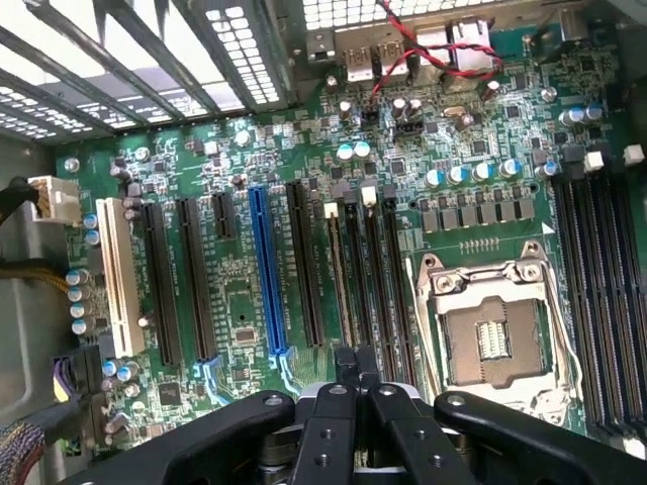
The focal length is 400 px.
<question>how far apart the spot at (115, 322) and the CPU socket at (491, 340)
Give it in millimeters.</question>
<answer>The estimated distance from the CPU socket at (491, 340) to the spot at (115, 322) is 202 millimeters.</answer>
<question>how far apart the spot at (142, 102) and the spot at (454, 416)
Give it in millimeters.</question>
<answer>The estimated distance from the spot at (454, 416) to the spot at (142, 102) is 190 millimeters.</answer>
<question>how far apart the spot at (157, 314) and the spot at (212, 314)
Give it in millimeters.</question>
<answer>The estimated distance from the spot at (212, 314) to the spot at (157, 314) is 29 millimeters.</answer>
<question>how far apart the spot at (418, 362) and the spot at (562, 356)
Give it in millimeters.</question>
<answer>The estimated distance from the spot at (562, 356) to the spot at (418, 362) is 78 millimeters.</answer>
